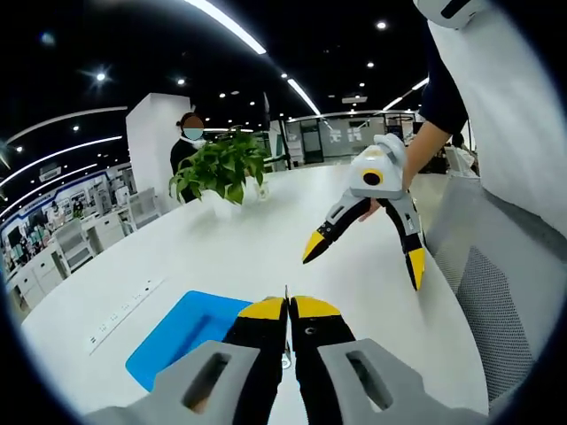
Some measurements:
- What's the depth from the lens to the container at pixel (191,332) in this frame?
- About 0.205 m.
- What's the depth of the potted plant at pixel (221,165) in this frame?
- About 0.559 m.
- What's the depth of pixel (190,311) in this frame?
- About 0.219 m.
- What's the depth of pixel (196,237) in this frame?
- About 0.559 m.
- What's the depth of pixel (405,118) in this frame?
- About 4.633 m.
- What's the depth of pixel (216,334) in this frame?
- About 0.208 m.
